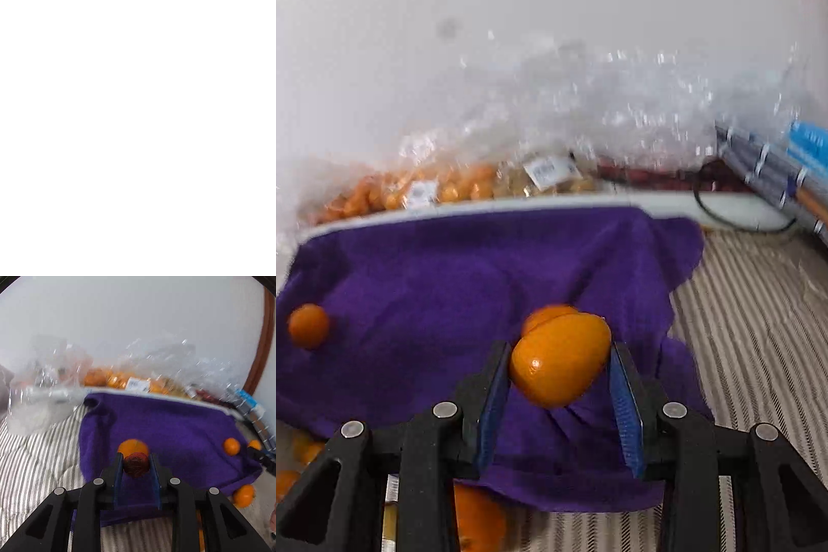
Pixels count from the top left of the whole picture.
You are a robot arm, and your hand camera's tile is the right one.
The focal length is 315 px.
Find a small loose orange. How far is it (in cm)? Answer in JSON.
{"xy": [307, 325], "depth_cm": 19.3}
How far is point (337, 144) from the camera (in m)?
0.398
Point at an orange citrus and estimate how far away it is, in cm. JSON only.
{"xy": [560, 365], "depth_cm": 10.1}
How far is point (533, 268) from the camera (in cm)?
24.3
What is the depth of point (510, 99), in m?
0.348
